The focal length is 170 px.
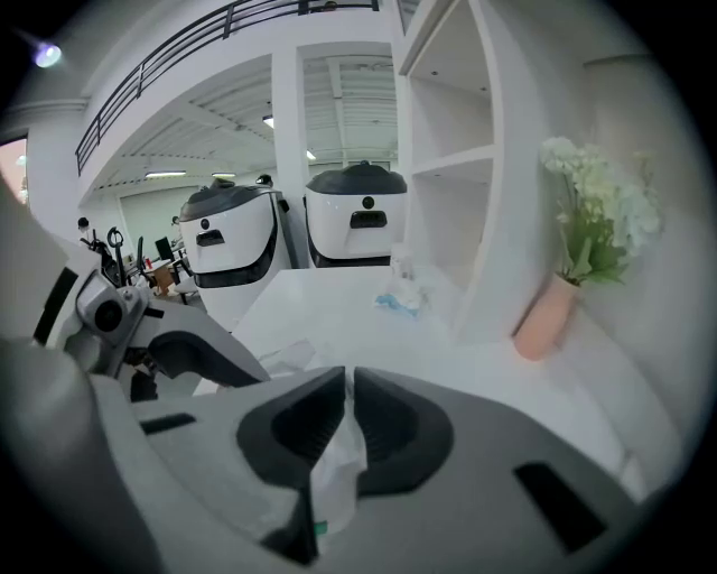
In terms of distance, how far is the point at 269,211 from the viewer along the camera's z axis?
852 millimetres

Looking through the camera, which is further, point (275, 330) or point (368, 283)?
point (368, 283)

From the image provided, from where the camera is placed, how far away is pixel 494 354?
195mm

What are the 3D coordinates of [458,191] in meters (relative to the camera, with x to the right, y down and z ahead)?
(0.266, -0.231, 0.341)

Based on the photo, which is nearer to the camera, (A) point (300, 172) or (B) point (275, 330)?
(B) point (275, 330)

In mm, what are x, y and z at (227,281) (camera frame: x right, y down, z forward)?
(-660, -16, 796)

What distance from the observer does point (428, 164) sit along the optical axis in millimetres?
251

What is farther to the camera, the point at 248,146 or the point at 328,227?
the point at 248,146

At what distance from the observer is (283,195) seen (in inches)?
47.63

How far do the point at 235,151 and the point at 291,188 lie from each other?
355.4cm

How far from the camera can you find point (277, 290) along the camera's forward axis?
381 mm

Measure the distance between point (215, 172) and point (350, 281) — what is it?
5.539 m

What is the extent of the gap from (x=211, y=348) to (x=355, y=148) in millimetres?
4757

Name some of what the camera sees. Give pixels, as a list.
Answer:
- white sheet (333, 477)

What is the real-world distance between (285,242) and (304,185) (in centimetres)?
53.8

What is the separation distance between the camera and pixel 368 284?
389 millimetres

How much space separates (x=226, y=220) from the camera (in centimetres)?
65.9

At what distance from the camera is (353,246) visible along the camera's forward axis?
0.755 meters
